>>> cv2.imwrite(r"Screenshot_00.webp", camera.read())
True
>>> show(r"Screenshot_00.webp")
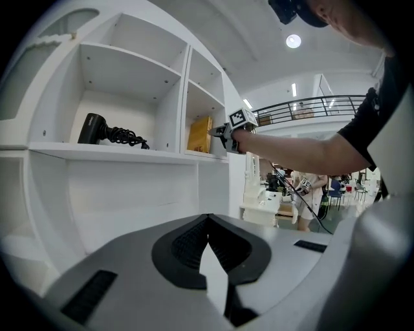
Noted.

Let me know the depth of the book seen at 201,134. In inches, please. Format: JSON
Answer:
{"estimate_in": 21.3}
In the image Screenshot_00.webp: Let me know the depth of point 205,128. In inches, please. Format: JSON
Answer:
{"estimate_in": 20.9}
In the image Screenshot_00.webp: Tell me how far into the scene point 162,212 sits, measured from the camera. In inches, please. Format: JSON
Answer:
{"estimate_in": 18.8}
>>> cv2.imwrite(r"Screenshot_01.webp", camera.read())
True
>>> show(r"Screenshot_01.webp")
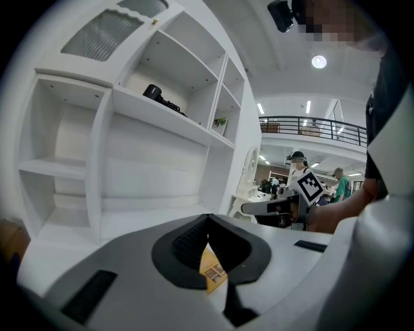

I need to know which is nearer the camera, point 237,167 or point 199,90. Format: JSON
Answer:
{"estimate": "point 199,90"}
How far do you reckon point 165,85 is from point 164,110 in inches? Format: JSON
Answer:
{"estimate_in": 13.7}
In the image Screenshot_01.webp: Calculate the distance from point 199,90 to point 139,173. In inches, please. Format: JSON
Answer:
{"estimate_in": 24.6}
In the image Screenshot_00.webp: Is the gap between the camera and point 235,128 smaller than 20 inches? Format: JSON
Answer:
{"estimate": true}
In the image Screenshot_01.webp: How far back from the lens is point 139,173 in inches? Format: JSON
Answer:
{"estimate_in": 18.9}
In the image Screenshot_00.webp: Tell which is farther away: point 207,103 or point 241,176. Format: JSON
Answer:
{"estimate": "point 241,176"}
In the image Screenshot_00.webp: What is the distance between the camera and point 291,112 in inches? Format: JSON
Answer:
{"estimate_in": 109.0}
